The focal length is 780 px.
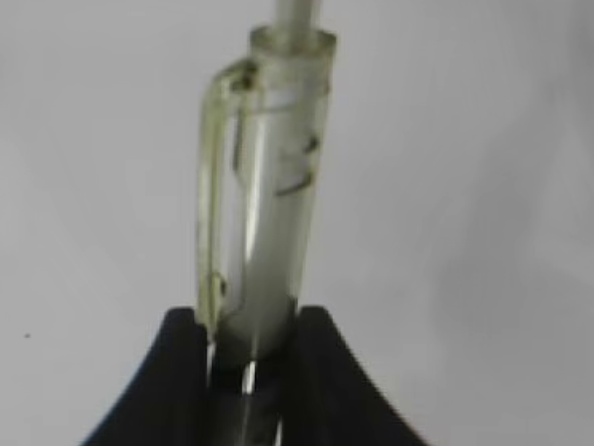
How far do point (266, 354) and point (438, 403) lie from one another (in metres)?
0.143

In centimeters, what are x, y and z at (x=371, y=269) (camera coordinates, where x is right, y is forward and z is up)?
(2.2, 23.4, -1.4)

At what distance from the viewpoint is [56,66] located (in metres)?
0.241

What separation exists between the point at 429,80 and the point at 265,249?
0.130 meters

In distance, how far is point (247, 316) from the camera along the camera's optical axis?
0.346 ft

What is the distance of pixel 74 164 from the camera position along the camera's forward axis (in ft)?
0.816

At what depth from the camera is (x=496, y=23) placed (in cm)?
20.8

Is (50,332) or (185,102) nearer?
(185,102)

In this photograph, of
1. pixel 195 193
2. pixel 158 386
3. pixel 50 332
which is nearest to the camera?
pixel 158 386

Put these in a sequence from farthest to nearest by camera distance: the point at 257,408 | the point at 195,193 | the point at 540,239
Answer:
the point at 195,193 > the point at 540,239 > the point at 257,408

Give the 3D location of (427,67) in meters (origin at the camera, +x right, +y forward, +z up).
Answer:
(0.036, 0.215, 0.043)

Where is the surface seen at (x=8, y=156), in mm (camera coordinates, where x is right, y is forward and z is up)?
(-95, 253, 22)

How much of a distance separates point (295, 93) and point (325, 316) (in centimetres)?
3.9

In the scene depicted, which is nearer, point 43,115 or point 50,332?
point 43,115

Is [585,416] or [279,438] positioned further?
[585,416]

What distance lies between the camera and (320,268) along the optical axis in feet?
0.779

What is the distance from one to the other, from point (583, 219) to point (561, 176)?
0.013 meters

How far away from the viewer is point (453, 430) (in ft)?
0.791

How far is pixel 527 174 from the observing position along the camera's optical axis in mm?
217

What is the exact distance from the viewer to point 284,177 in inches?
3.76

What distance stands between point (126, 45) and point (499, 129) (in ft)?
0.368

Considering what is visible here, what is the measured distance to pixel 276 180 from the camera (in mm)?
96

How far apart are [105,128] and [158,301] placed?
5.9 centimetres
